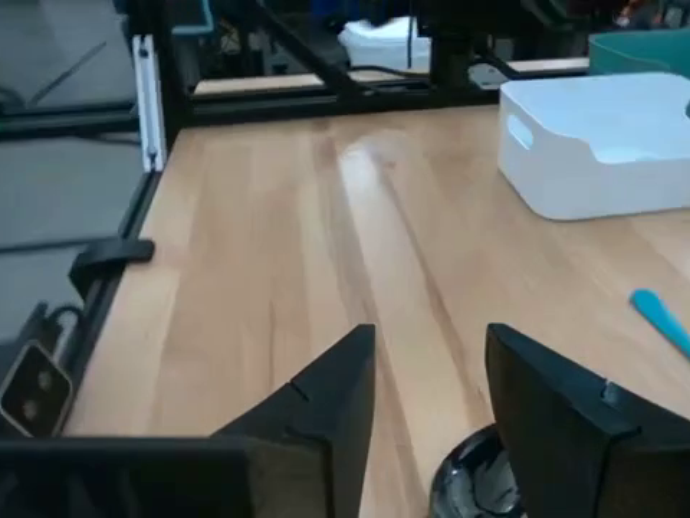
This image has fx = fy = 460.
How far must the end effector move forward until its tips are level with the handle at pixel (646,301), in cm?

19.7cm

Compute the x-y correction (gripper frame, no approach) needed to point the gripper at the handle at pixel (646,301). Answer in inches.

6.8in to the right; 3.4in down

